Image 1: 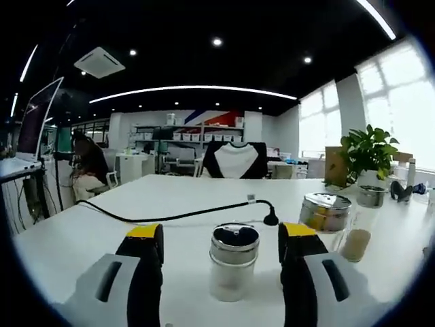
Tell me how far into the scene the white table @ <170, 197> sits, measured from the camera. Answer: 17.8 in
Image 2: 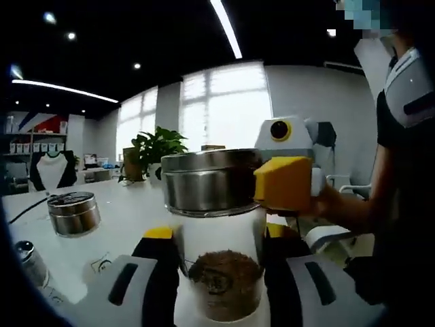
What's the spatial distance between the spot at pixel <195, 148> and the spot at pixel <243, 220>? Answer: 101.5 in
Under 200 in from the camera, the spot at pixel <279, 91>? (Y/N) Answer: Y
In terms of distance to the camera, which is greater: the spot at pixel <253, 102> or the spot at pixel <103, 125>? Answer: The spot at pixel <103, 125>
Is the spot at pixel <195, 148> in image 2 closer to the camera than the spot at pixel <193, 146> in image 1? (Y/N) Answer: Y
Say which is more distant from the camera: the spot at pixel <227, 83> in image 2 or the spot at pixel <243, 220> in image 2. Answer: The spot at pixel <227, 83> in image 2
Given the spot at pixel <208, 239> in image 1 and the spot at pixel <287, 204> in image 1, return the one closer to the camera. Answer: The spot at pixel <208, 239> in image 1
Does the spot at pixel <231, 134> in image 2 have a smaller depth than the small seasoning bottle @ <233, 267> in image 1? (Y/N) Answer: N
